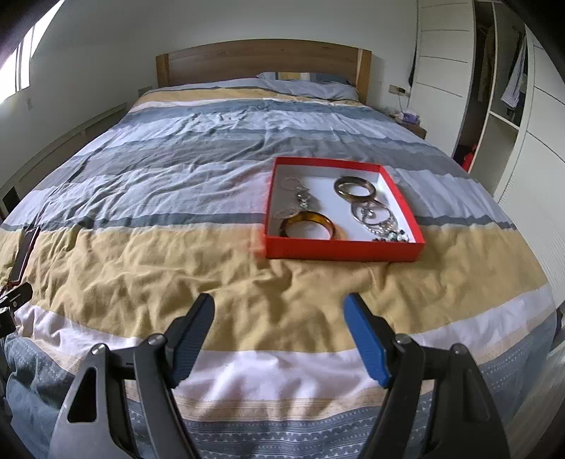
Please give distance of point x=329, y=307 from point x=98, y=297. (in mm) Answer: Estimated: 264 millimeters.
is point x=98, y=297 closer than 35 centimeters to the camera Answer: yes
